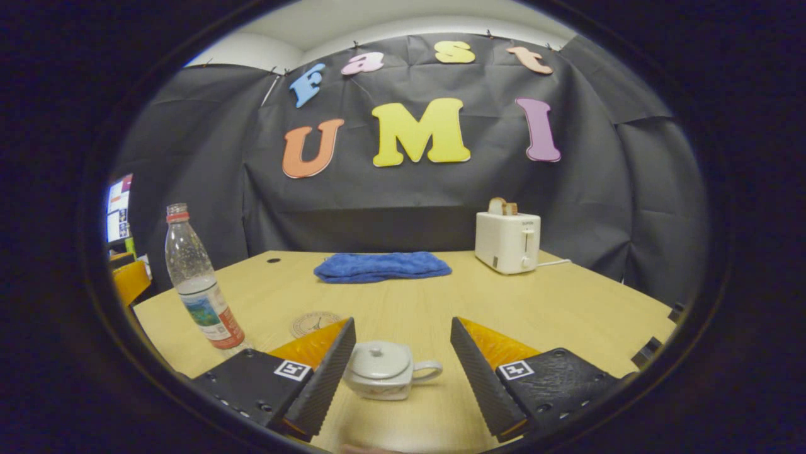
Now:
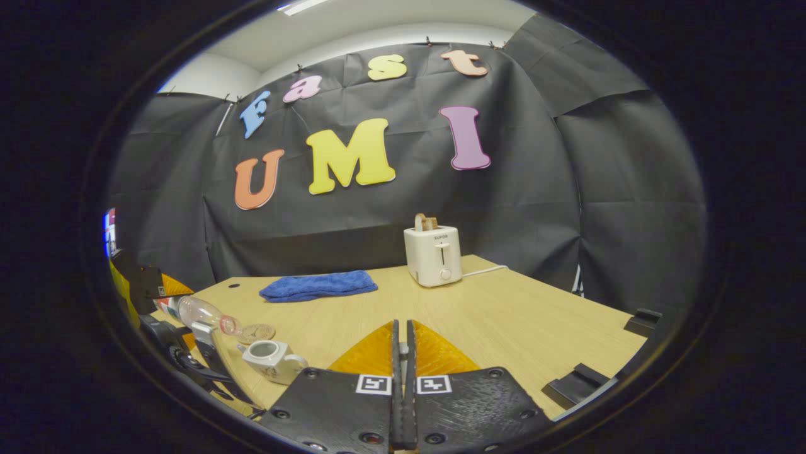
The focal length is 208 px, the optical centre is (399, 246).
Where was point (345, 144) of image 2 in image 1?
[416, 118]
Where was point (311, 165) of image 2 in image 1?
[377, 136]
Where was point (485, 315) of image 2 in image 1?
[572, 304]
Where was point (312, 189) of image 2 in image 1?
[377, 161]
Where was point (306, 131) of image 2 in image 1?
[370, 103]
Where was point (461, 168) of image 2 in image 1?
[535, 159]
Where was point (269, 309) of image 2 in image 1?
[328, 291]
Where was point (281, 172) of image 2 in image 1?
[340, 141]
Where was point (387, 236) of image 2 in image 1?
[455, 218]
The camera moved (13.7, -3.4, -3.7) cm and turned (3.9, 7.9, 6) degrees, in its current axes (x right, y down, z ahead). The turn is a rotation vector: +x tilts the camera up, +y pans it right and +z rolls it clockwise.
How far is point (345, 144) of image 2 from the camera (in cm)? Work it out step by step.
Same point in image 1: (416, 118)
Lens distortion: too large to triangulate
Estimated depth ≈ 74.2 cm
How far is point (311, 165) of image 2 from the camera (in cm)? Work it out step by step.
Same point in image 1: (377, 136)
Lens distortion: too large to triangulate
Estimated depth ≈ 76.7 cm
